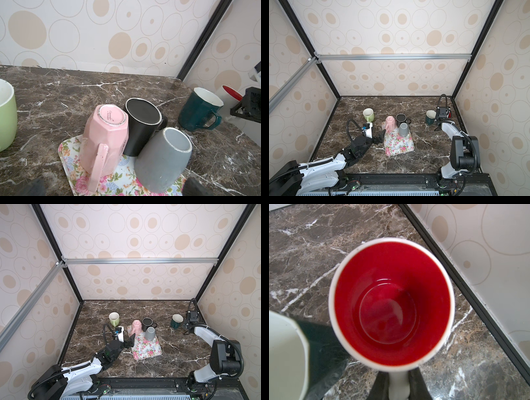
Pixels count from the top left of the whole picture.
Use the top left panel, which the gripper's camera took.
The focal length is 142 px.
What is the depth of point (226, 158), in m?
0.404
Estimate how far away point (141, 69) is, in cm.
71.5
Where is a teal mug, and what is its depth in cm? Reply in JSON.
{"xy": [197, 110], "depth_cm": 40.1}
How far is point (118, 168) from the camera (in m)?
0.292
